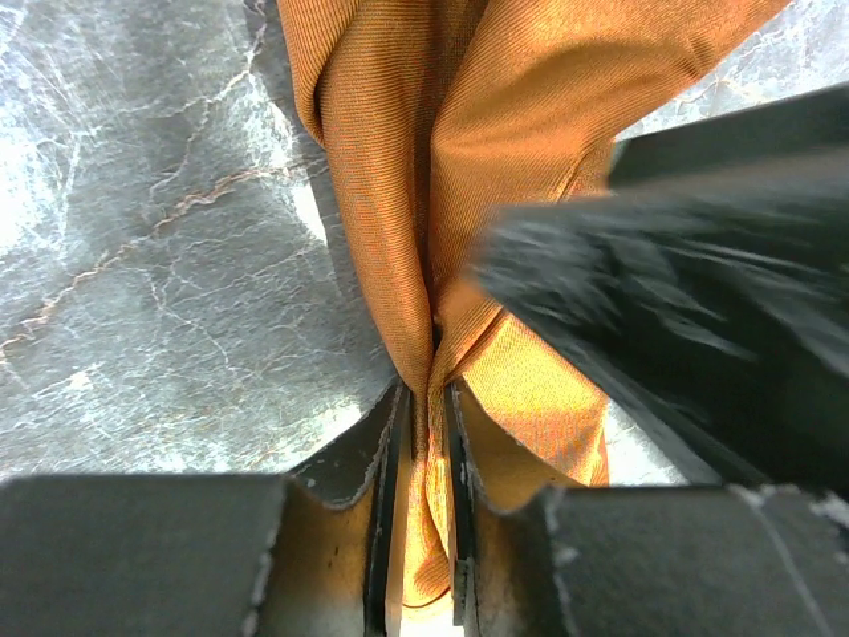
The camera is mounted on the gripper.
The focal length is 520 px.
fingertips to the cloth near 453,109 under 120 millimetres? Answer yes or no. yes
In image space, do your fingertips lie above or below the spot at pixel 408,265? below
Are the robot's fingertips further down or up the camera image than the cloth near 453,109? down
